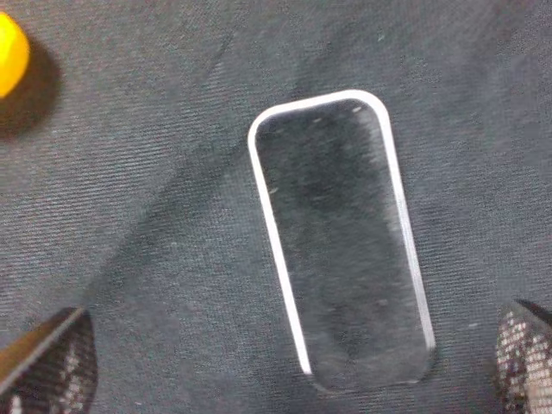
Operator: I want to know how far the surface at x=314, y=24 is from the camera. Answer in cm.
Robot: 23.1 centimetres
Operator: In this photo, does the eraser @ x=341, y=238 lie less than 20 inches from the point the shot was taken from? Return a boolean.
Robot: true
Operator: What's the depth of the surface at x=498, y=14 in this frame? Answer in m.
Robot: 0.224 metres
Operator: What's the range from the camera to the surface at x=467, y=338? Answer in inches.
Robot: 9.8 inches
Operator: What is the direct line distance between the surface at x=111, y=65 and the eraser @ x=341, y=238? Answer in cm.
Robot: 13.2 centimetres
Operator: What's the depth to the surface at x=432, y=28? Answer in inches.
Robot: 9.0 inches
